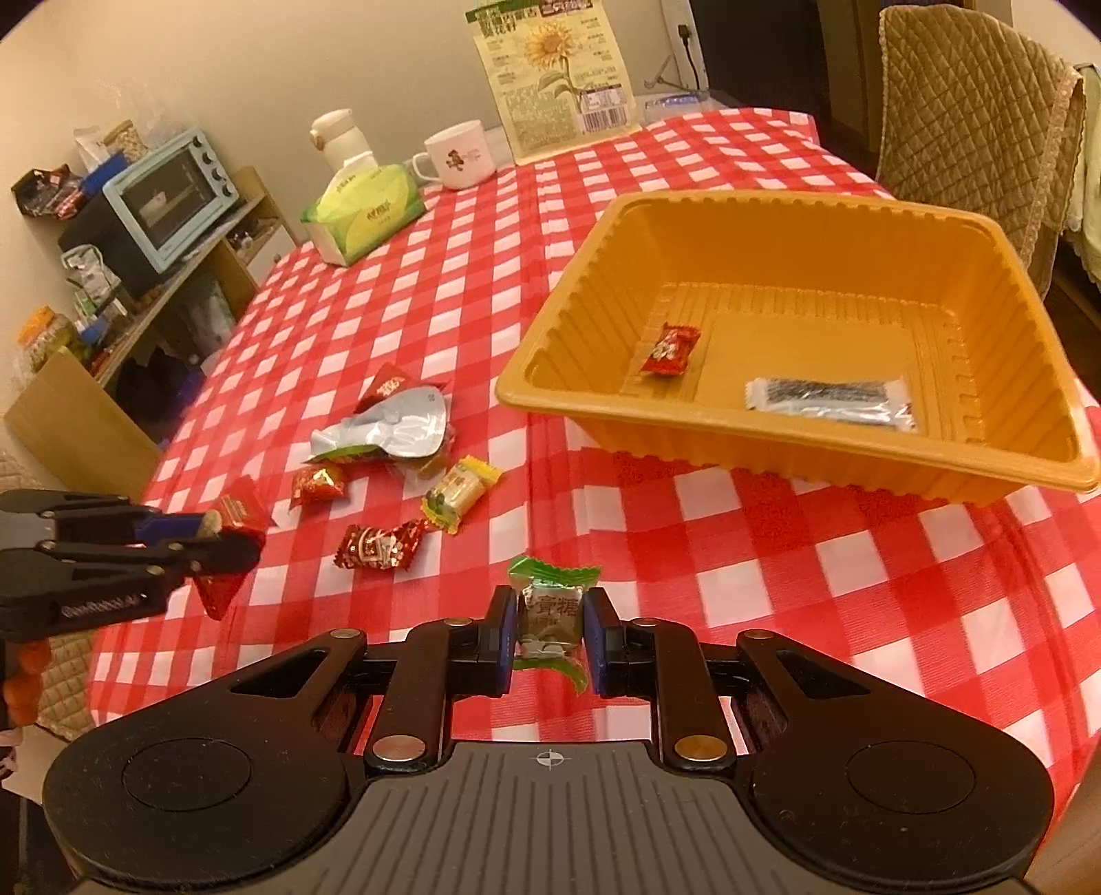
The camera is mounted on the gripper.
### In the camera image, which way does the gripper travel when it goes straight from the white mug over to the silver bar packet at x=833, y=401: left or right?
right

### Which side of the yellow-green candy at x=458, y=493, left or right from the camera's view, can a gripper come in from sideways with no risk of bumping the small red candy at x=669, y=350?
left

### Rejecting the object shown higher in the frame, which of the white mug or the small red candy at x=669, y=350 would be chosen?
the small red candy

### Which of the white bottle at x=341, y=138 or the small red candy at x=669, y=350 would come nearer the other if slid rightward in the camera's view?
the white bottle

